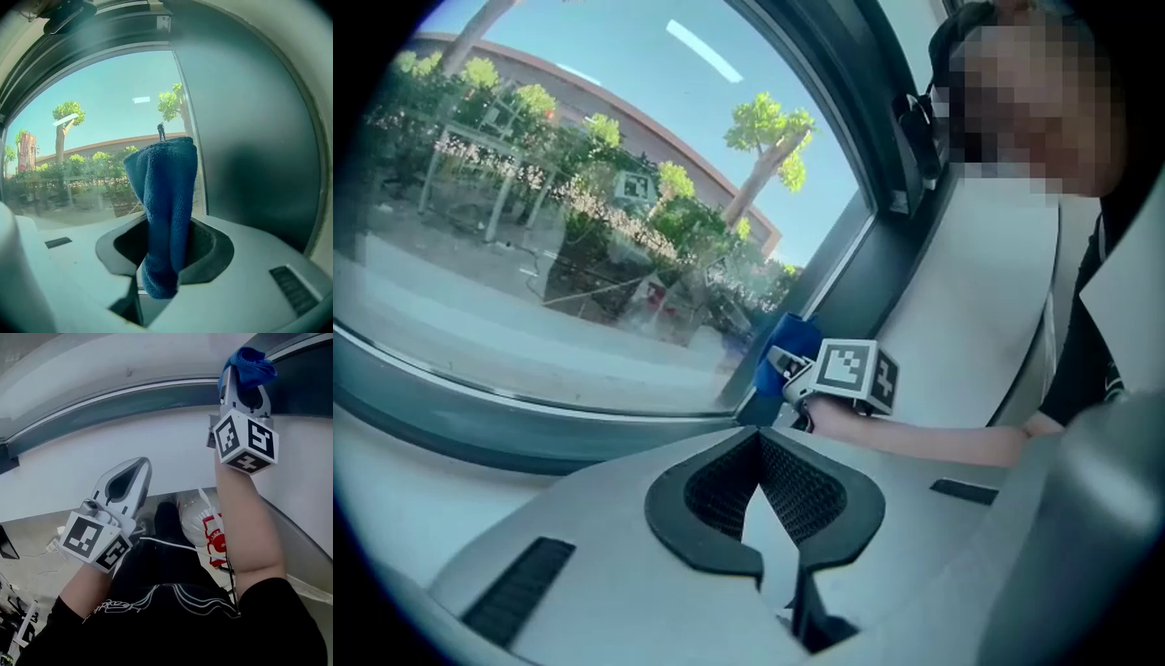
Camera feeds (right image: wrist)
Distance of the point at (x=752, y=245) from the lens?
32.5 cm
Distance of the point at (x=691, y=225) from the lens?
26.0 cm
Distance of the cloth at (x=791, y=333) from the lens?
32.2 cm
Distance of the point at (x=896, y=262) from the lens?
32.4 cm
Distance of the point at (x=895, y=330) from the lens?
32.7 cm
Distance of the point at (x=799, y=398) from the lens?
22.0 cm
